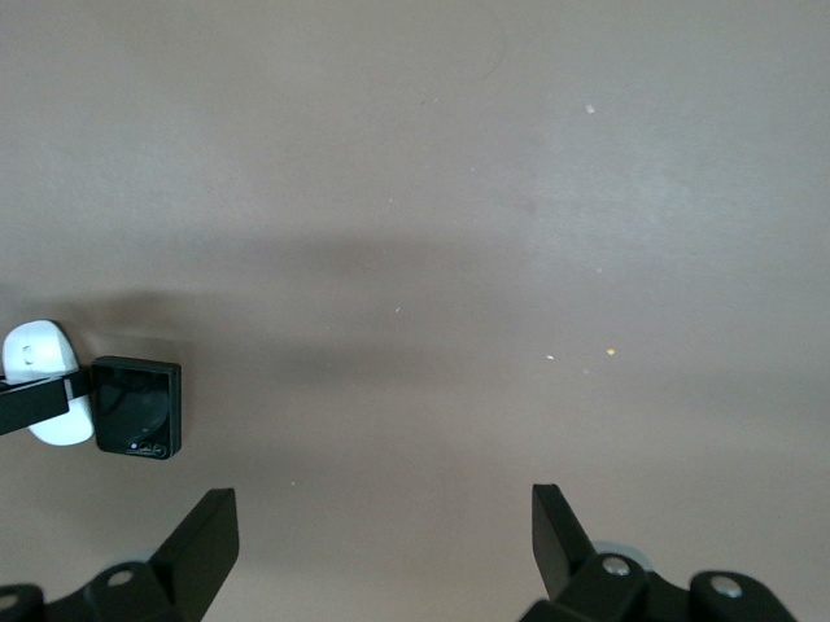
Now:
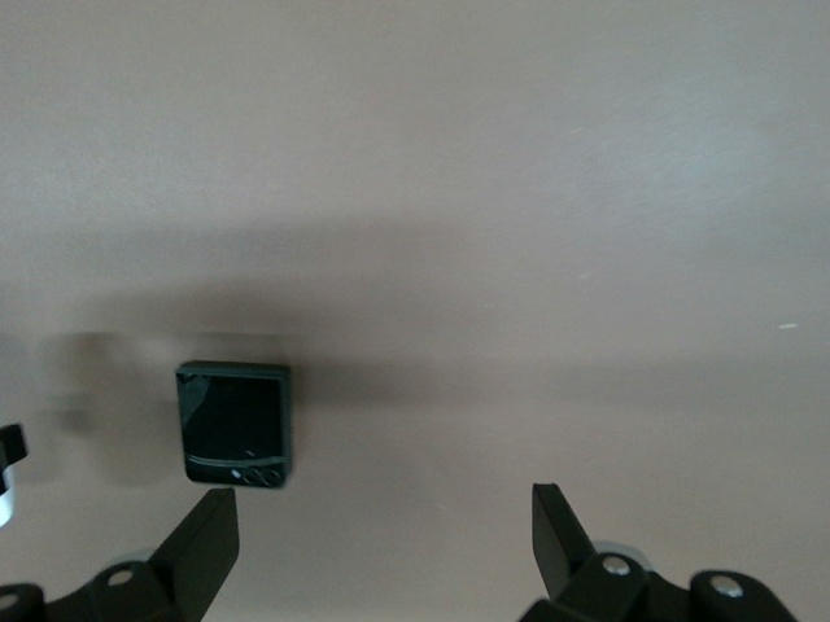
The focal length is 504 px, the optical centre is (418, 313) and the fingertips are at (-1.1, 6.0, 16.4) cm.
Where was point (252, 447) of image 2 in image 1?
[147, 426]
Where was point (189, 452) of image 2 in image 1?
[102, 428]
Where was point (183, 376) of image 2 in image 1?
[102, 367]
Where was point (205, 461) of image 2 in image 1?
[114, 436]
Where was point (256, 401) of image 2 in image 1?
[152, 390]
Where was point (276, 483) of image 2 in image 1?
[163, 455]
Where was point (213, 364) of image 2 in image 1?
[124, 360]
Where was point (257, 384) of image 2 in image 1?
[153, 377]
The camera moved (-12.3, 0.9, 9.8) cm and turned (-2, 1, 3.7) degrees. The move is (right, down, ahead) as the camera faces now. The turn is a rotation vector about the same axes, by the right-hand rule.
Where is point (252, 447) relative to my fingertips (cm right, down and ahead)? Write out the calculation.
In image 1: (147, 426)
Lens distortion: small
Without the rotation = (147, 426) rotated by (2, -1, -3.7) degrees = (145, 426)
Shift in x = 145 - 252 = -107 px
Pixels from centre = 145 - 418 = -273 px
Depth = (focal length * move right - pixels from centre * move ahead) / shift = (504 * (-12.3) - (-273) * 9.8) / (-107) = (-6199.2 - (-2675.4)) / (-107) = -3523.8 / (-107) = 32.9 cm
Right of the camera ≈ -10.9 cm
Down from the camera ≈ 8.9 cm
Offset = (right, down, depth) - fingertips = (-10.9, 8.9, 32.9) - (-1.1, 6.0, 16.4) = (-9.8, 2.9, 16.5) cm
Is that point where the fingertips would close? no
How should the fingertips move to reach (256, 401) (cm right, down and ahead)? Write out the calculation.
In image 1: (152, 390)
Lens distortion: small
Without the rotation = (152, 390) rotated by (2, -1, -3.7) degrees = (147, 390)
Shift in x = 147 - 256 = -109 px
Pixels from centre = 147 - 418 = -271 px
Depth = (focal length * move right - pixels from centre * move ahead) / shift = (504 * (-12.3) - (-271) * 9.8) / (-109) = (-6199.2 - (-2655.8)) / (-109) = -3543.4 / (-109) = 32.5 cm
Right of the camera = (x - centre x) * depth / focal length = (256 - 418) * 32.5 / 504 = -10.4 cm
Down from the camera = (y - centre y) * depth / focal length = (401 - 313) * 32.5 / 504 = 5.7 cm
Offset = (right, down, depth) - fingertips = (-10.4, 5.7, 32.5) - (-1.1, 6.0, 16.4) = (-9.3, -0.3, 16.1) cm
Is that point where the fingertips would close? no
